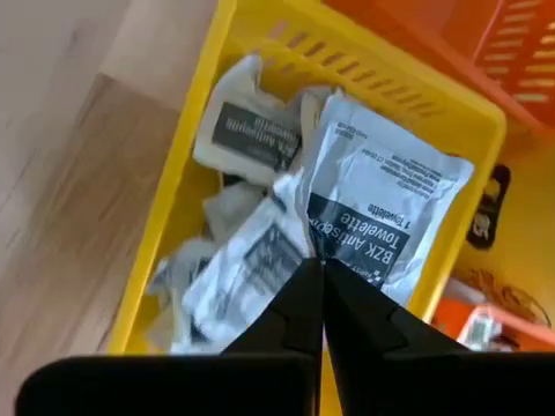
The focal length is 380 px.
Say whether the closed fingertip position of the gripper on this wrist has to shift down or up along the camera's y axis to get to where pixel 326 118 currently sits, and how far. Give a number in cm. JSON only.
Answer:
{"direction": "up", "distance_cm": 5.0}

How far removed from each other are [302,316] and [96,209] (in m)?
0.12

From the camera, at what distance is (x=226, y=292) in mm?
132

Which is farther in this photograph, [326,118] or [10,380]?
[10,380]

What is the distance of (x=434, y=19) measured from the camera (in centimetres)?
18.2

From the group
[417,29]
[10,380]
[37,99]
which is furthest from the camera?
[10,380]

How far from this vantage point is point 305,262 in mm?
102

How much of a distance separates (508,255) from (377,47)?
0.363ft

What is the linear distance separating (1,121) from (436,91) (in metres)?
0.16

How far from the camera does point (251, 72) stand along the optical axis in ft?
0.47

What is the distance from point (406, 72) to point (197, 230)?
0.10 meters

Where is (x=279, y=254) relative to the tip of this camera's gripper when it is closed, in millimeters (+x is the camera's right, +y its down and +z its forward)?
(-13, -1, 33)

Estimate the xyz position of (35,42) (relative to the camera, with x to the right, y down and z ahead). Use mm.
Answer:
(-86, -59, 135)

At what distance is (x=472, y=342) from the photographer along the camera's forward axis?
18.1 centimetres

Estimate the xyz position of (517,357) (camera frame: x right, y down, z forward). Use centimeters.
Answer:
(2.3, 1.4, 3.4)

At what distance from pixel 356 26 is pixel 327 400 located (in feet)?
0.52

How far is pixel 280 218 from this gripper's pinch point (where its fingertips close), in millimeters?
36

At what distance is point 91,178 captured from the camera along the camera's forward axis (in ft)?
0.50

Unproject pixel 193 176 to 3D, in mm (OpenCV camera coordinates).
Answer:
(-33, -12, 148)

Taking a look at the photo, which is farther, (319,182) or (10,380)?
(10,380)

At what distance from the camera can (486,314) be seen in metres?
0.16

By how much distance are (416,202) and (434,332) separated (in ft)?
0.24

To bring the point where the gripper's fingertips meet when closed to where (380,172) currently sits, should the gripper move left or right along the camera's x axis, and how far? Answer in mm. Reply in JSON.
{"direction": "right", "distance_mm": 22}

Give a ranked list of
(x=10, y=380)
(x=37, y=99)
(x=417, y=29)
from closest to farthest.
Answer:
(x=417, y=29) → (x=37, y=99) → (x=10, y=380)

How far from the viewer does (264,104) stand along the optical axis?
0.15m

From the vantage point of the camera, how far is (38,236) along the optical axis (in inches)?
5.92
